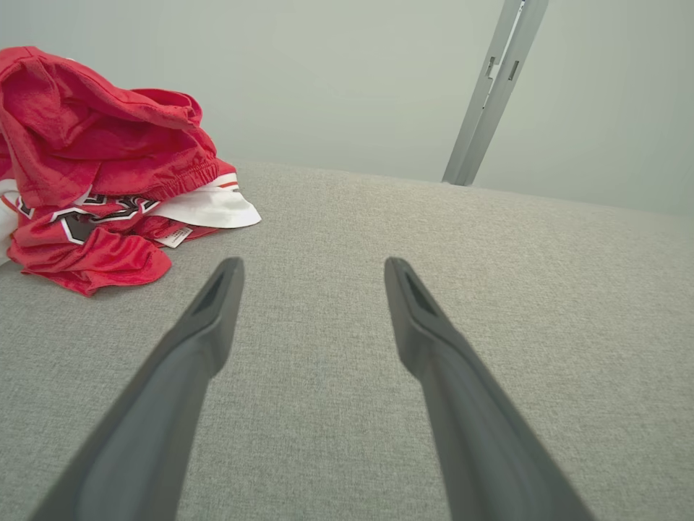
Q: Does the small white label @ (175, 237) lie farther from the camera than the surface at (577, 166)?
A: no
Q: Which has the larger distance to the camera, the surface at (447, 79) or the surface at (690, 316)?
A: the surface at (447, 79)
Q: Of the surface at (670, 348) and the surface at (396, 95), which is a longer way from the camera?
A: the surface at (396, 95)
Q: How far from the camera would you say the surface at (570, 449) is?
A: ~23.1 centimetres
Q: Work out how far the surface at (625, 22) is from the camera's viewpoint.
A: ~65.8 centimetres
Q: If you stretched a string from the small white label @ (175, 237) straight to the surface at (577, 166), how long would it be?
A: ~87.6 centimetres
